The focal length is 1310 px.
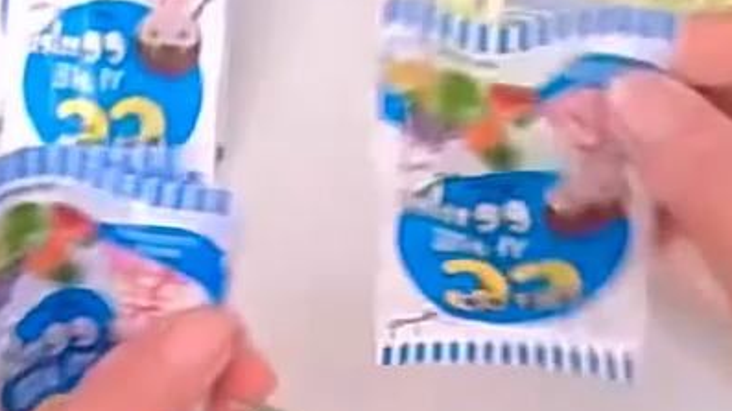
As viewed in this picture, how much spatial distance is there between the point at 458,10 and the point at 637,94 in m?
0.043

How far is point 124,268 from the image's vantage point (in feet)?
0.932

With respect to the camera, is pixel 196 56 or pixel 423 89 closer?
pixel 423 89

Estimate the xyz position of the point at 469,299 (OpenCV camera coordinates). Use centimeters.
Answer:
(2.5, 2.3, 32.6)

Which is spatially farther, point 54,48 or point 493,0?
point 54,48

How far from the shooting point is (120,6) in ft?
1.288

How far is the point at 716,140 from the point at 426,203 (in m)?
0.069

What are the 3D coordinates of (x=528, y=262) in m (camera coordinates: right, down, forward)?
(0.038, 0.013, 0.314)

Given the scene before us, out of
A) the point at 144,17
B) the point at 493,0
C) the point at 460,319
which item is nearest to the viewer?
the point at 493,0

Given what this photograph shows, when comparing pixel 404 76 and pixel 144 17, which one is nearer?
pixel 404 76

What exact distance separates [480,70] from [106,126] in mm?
164

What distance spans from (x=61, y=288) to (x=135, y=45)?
0.392 feet

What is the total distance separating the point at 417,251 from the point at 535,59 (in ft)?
0.214

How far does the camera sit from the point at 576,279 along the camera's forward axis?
320 millimetres

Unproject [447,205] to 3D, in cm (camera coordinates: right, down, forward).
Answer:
(1.9, 0.0, 30.6)

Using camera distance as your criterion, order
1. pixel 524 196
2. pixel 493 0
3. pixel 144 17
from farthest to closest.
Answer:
pixel 144 17, pixel 524 196, pixel 493 0

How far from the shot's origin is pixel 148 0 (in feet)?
1.294

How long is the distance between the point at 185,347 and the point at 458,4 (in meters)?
0.095

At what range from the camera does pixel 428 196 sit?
30.6 centimetres

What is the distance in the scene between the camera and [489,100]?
281mm

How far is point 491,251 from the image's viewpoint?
0.313 m

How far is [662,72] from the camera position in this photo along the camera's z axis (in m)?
0.280

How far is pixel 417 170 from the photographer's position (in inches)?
11.93
